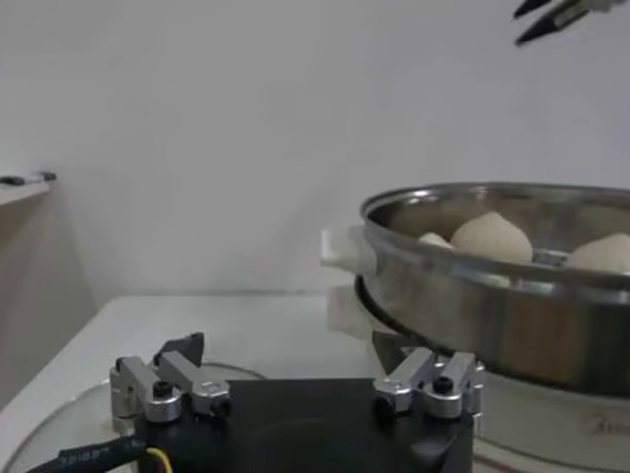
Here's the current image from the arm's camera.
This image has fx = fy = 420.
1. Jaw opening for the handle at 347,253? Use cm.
4.2
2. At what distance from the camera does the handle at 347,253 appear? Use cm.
33.7
